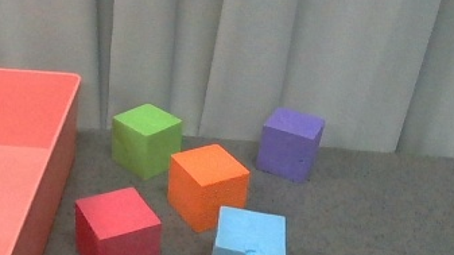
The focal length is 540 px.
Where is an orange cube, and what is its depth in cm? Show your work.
Pixel: (206, 178)
Endpoints: (173, 204), (237, 160)
Size in the image = √((237 - 173)² + (204 - 160)²) = 78 px
Real size ≈ 8.3 cm
Depth = focal length × real size / size in the image = 540 × 8.3 / 78 = 57.5 cm
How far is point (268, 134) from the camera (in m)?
0.639
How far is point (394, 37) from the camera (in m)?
0.633
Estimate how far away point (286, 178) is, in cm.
65.6
